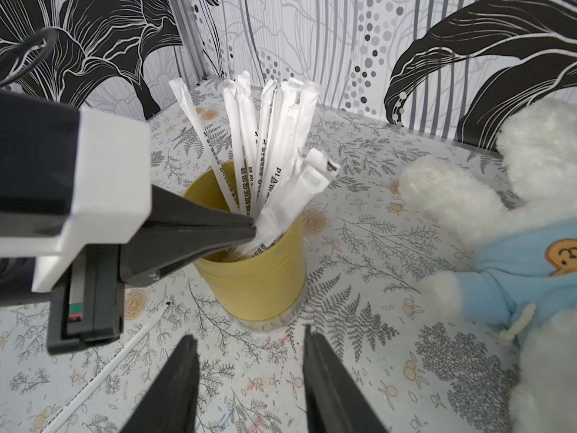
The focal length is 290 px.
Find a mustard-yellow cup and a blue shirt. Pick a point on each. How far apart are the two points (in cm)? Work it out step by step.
Mustard-yellow cup: pixel (257, 286), depth ~ 25.2 cm
Blue shirt: pixel (567, 263), depth ~ 23.7 cm
Gap across the image ~ 25.3 cm
Depth gap = 25.2 - 23.7 = 1.5 cm
Distance = sqrt(gap across the image**2 + depth gap**2) = sqrt(25.3**2 + 1.5**2) = 25.3 cm
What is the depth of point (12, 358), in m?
0.377
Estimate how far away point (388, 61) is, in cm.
49.7
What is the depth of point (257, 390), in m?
0.301
